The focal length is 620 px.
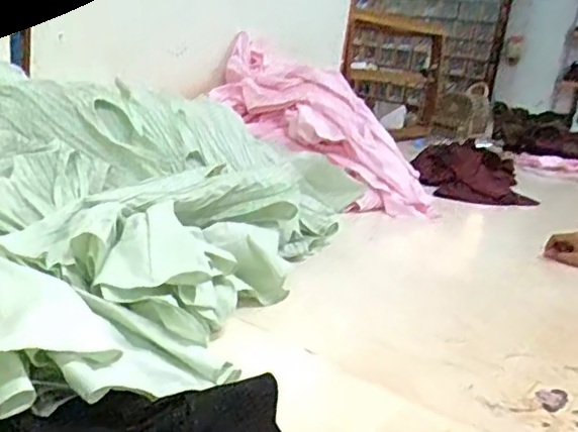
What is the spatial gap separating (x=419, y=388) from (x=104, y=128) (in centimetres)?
65.8

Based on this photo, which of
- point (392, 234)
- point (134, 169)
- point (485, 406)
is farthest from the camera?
point (392, 234)

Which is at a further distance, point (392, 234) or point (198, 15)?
point (198, 15)

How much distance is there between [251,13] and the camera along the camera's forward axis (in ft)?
5.571

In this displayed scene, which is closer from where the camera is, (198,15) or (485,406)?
(485,406)

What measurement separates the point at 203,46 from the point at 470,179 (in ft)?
2.812

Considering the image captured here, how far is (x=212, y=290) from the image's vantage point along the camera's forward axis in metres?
0.799

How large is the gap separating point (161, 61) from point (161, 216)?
2.909 feet

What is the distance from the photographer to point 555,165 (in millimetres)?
2180

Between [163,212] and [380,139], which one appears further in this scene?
[380,139]

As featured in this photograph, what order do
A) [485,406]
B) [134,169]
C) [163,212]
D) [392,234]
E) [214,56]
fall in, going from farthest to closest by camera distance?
[214,56], [392,234], [134,169], [163,212], [485,406]

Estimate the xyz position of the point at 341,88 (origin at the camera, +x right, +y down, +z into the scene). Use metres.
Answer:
(0.143, -0.352, 1.702)

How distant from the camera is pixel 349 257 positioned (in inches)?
44.47

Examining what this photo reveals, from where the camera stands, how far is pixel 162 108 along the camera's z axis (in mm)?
1160

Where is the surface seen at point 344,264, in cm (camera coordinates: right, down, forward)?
(9.7, 8.6, 109.0)

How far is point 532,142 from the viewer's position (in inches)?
97.89

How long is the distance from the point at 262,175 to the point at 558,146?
5.811ft

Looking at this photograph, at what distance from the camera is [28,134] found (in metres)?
1.046

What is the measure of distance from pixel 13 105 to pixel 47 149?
169 millimetres

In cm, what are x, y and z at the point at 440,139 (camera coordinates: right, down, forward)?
(59.0, -29.8, 241.1)

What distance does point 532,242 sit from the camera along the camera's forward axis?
144.7cm

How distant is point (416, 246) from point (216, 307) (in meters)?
0.562

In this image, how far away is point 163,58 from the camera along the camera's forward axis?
1604 millimetres
